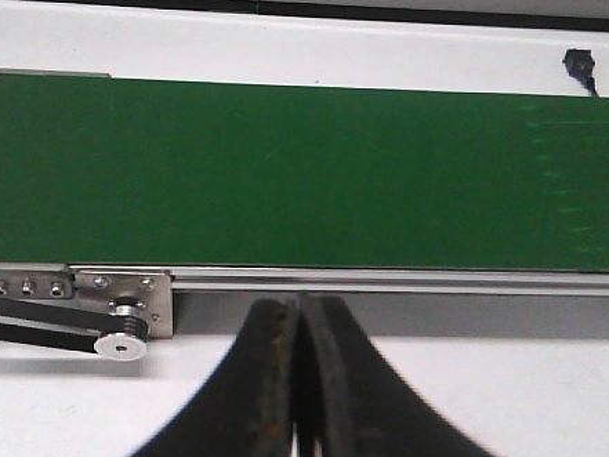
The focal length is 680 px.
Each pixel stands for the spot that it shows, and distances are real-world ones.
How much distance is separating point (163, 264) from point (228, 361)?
0.894 ft

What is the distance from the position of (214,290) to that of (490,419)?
0.175 m

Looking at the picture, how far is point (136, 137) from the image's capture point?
1.360ft

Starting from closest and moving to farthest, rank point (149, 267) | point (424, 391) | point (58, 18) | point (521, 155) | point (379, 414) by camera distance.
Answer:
point (379, 414)
point (149, 267)
point (424, 391)
point (521, 155)
point (58, 18)

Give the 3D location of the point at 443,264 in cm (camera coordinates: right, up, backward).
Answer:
(7.7, -2.0, -37.6)

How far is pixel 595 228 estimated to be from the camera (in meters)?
0.403

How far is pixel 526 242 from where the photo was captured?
0.392 meters

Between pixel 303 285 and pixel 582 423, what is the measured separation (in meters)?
0.182

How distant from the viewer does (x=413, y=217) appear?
0.396 metres

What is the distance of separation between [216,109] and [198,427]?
376mm

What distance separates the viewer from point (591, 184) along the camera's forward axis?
16.78 inches

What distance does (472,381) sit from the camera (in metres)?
0.414

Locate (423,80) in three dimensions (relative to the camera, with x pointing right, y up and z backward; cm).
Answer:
(10.3, 12.8, -58.3)

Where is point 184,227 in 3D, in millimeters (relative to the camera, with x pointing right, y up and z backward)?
(-67, 1, -375)

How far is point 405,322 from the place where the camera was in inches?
17.15

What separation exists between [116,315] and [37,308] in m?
0.039

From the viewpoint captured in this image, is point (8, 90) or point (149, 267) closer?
point (149, 267)

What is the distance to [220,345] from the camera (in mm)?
413

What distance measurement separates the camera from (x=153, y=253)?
1.188 feet

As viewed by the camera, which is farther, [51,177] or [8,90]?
[8,90]

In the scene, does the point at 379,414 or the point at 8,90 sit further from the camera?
the point at 8,90

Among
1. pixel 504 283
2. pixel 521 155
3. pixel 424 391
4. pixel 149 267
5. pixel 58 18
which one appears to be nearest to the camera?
pixel 149 267

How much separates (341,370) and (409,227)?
304 mm
